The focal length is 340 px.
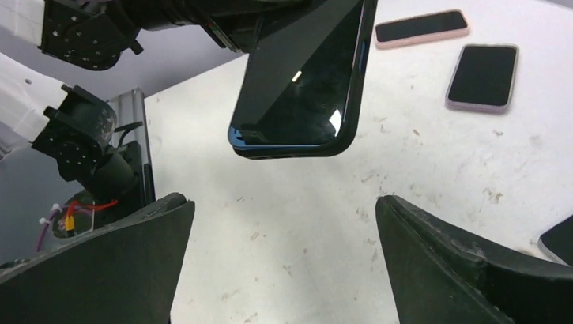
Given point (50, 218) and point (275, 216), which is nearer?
point (275, 216)

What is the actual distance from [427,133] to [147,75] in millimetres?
556

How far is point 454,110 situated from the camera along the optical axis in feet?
1.46

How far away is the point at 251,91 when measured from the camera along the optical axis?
0.20 m

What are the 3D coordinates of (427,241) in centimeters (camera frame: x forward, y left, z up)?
(9.7, -4.0, -2.3)

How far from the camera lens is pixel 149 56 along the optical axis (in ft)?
2.23

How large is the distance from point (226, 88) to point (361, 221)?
0.39 meters

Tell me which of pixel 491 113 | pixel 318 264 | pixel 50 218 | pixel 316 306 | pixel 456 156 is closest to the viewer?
pixel 316 306

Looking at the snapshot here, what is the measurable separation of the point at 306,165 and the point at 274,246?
0.12 metres

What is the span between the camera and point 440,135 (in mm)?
422

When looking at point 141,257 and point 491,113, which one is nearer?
point 141,257

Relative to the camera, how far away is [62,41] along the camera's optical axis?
1.004 ft

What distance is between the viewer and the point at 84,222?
1.530 feet

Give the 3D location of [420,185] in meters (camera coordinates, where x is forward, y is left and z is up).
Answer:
(0.379, -0.149, -0.026)

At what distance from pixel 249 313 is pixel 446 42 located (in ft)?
1.66

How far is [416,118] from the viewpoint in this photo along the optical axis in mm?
452

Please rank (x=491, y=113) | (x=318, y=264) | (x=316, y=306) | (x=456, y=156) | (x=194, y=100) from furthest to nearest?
(x=194, y=100) → (x=491, y=113) → (x=456, y=156) → (x=318, y=264) → (x=316, y=306)

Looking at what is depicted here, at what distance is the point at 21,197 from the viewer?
55.7 cm

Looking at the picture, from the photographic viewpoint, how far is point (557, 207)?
32.1 centimetres

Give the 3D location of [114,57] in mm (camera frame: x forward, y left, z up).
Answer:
(324, 163, 100)

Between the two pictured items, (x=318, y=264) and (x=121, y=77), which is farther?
(x=121, y=77)

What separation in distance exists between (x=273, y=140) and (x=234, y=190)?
0.29 metres

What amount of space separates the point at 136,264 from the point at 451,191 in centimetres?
34.5
